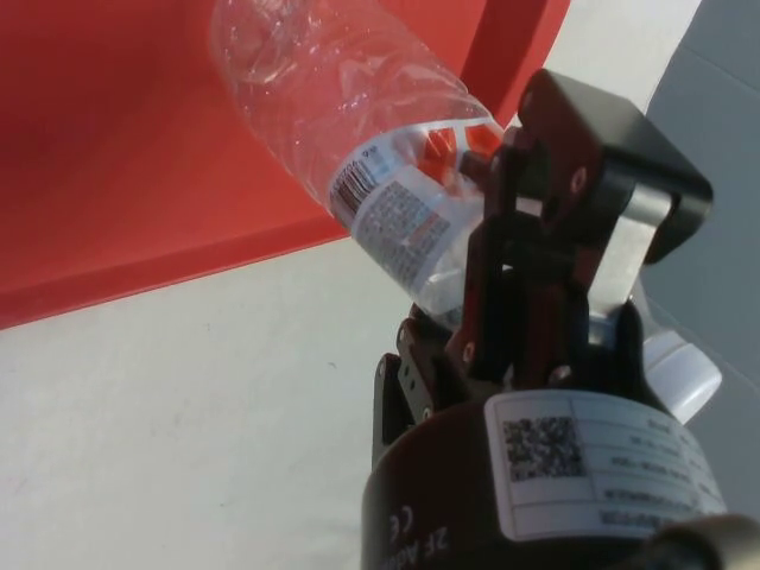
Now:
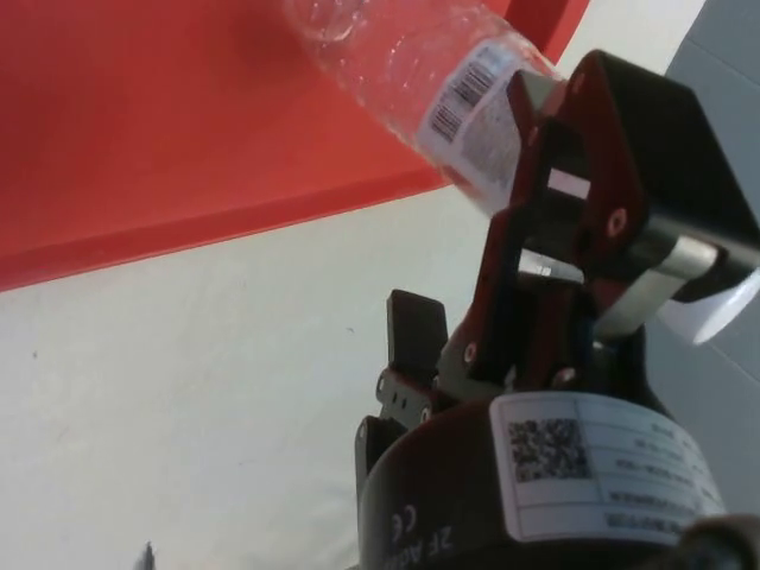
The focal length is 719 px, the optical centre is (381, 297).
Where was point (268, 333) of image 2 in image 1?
[241, 371]
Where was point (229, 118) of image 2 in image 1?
[174, 156]
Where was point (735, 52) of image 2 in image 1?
[737, 58]
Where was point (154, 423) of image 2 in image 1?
[122, 469]
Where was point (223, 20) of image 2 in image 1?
[157, 56]
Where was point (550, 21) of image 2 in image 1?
[522, 42]
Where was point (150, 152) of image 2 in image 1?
[87, 196]
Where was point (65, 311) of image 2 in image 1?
[9, 364]
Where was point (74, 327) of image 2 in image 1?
[20, 379]
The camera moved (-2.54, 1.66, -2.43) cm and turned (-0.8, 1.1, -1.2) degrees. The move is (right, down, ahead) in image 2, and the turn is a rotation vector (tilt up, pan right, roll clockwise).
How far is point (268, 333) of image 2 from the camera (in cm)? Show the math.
Match in image 1: (241, 371)
Lens distortion: small
Corrected for the turn = (241, 371) rotated by (0.8, -1.1, 1.2) degrees = (225, 358)
Parallax in x = 225 - 268 = -43 px
Pixels from centre = 225 - 381 = -156 px
Depth = (focal length × move right - pixels from centre × move ahead) / parallax = (719 × (-2.54) - (-156) × (-2.43)) / (-43) = (-1826.26 - 379.08) / (-43) = -2205.34 / (-43) = 51.3 cm
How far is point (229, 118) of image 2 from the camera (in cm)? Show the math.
Match in image 1: (174, 156)
Lens distortion: small
Corrected for the turn = (174, 156) rotated by (0.8, -1.1, 1.2) degrees = (161, 140)
Parallax in x = 161 - 229 = -68 px
Pixels from centre = 161 - 381 = -220 px
Depth = (focal length × move right - pixels from centre × move ahead) / parallax = (719 × (-2.54) - (-220) × (-2.43)) / (-68) = (-1826.26 - 534.6) / (-68) = -2360.86 / (-68) = 34.7 cm
